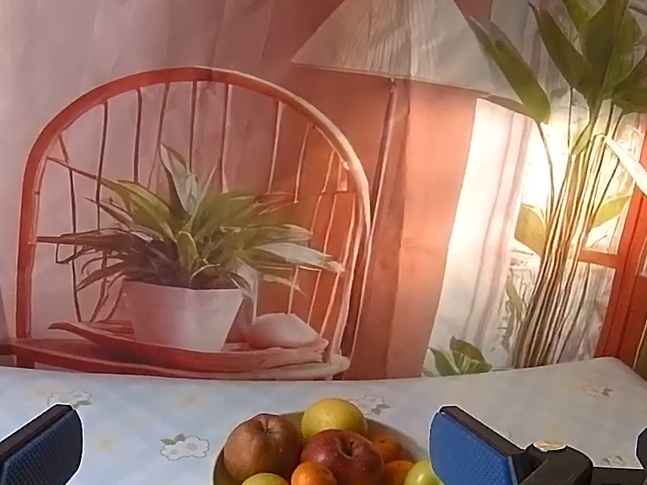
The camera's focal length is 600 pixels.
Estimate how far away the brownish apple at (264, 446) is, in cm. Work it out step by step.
Real span ≈ 6.2 cm
Endpoints: (223, 450), (301, 443)
Span in pixels = √((301 − 223)² + (450 − 443)²) = 78 px
Depth = focal length × real span / span in pixels = 600 × 6.2 / 78 = 47.7 cm
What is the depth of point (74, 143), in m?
0.616
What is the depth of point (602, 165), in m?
0.683
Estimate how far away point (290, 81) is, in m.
0.609
